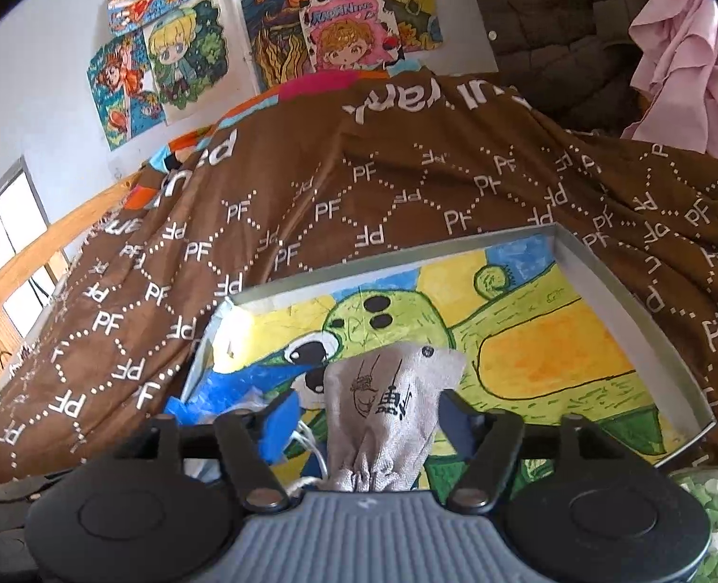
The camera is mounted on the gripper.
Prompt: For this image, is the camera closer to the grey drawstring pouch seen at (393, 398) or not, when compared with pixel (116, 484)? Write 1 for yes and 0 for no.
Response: 0

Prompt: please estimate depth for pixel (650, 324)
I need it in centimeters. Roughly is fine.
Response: 18 centimeters.

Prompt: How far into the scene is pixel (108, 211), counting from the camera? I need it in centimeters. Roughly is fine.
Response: 64 centimeters.

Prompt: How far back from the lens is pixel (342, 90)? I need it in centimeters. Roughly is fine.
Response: 53 centimeters.

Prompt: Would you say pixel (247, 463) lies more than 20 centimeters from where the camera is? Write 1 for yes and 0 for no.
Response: 0

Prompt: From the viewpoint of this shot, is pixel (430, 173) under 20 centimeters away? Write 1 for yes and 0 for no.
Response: 0

